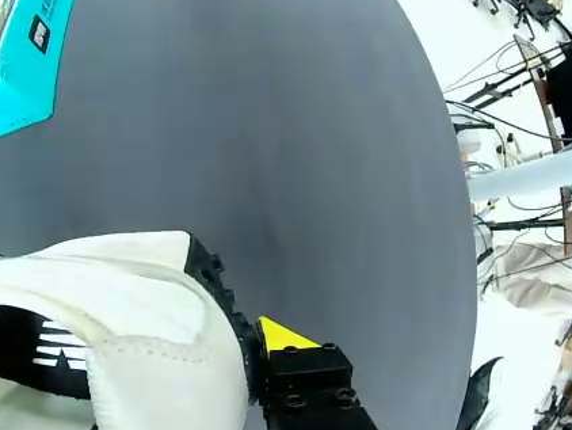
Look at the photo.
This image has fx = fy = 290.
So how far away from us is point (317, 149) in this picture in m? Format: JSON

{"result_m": 0.395}

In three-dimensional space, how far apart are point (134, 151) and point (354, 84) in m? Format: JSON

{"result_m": 0.348}

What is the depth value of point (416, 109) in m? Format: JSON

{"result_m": 0.443}

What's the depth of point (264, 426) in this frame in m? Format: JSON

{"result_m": 0.352}

